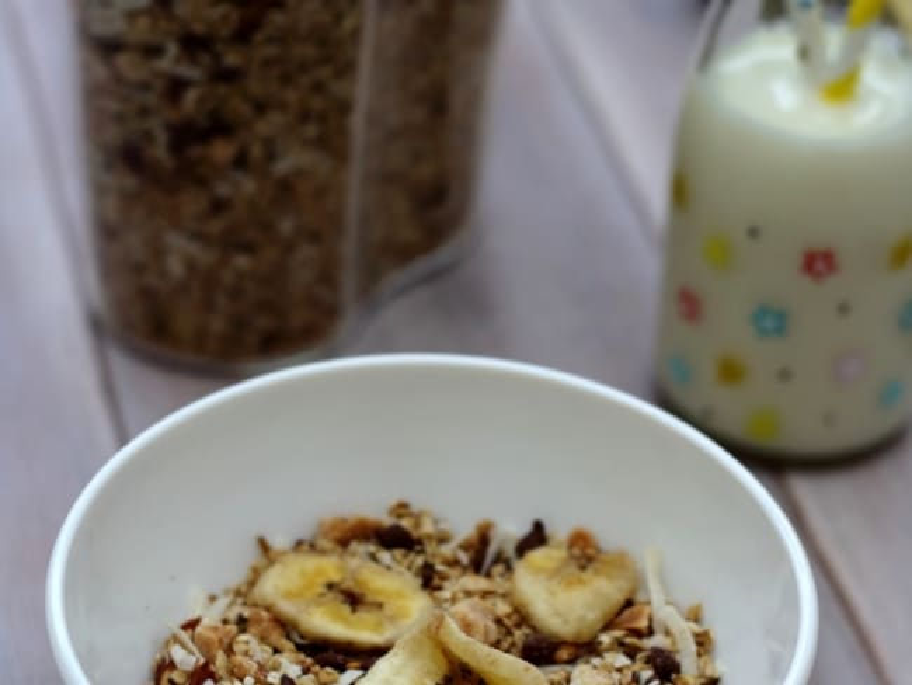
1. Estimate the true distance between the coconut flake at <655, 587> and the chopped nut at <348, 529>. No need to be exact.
approx 0.06m
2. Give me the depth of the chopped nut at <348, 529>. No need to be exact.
Somewhere near 0.48m.
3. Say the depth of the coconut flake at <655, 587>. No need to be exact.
Roughly 0.47m from the viewpoint.
